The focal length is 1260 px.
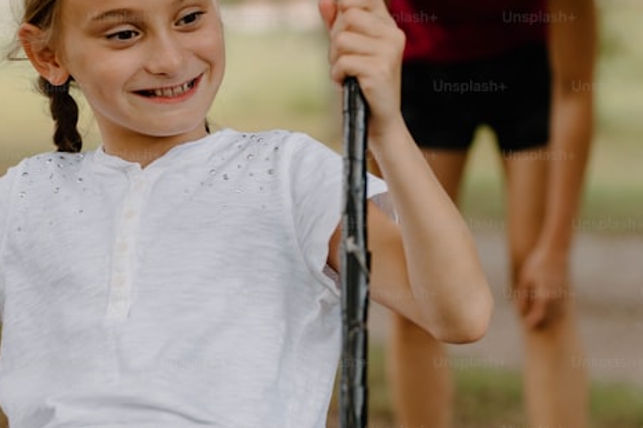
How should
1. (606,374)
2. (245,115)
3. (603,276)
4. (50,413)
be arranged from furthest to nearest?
(245,115)
(603,276)
(606,374)
(50,413)

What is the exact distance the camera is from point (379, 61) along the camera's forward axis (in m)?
1.70

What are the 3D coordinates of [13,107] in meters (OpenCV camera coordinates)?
(-5.22, -1.82, 21.33)

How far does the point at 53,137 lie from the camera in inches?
88.7

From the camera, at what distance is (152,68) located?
1899mm

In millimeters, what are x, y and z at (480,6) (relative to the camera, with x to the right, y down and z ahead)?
(429, -561, 3377)

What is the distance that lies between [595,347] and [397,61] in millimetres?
5107

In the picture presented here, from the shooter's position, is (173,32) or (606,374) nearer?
(173,32)

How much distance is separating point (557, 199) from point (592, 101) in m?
0.27

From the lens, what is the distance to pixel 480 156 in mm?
17139

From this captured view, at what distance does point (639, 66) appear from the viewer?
727 inches

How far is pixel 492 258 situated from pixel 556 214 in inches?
215

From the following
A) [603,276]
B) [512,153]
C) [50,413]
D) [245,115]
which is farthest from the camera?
[245,115]

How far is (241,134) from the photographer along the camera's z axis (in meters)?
2.06

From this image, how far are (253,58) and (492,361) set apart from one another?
915 inches

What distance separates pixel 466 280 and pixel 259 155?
420mm

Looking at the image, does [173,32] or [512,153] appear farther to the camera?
[512,153]

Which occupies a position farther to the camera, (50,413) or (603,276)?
(603,276)

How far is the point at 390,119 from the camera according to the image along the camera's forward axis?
1.72 meters

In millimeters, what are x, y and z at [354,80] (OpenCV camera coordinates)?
(45, -180, 1695)

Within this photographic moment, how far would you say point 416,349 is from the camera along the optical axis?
359cm

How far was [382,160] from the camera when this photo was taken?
1757 millimetres

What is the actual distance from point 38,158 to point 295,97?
777 inches
